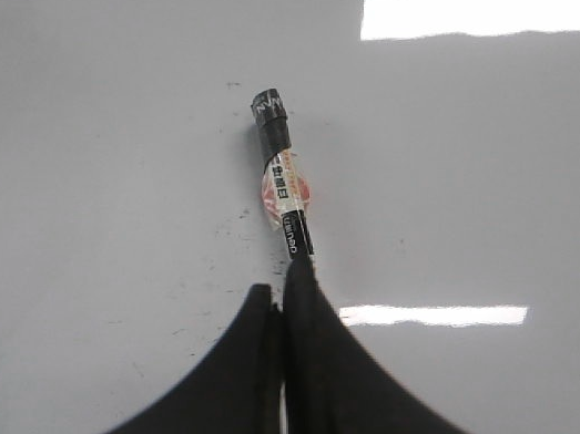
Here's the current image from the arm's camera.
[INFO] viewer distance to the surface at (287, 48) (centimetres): 37.7
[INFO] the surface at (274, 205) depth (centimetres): 33.3
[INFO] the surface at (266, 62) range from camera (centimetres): 37.5
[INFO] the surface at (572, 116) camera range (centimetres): 36.1
